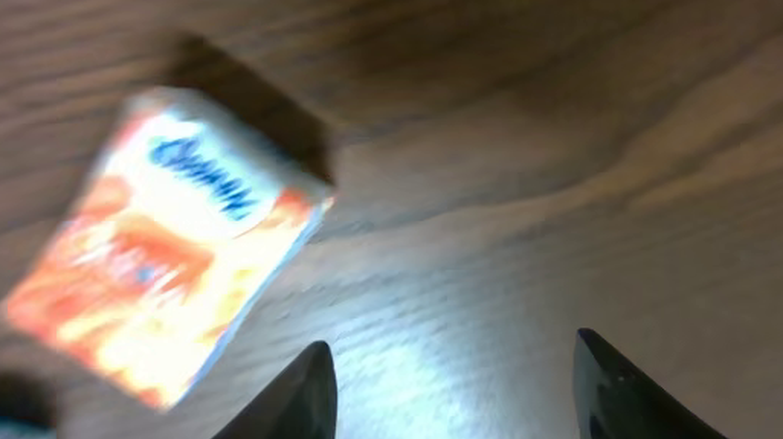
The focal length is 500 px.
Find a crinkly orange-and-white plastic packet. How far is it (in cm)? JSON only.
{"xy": [197, 211], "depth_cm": 12.7}
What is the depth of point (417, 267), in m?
0.169
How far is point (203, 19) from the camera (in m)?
0.147
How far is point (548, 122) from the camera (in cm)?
16.1
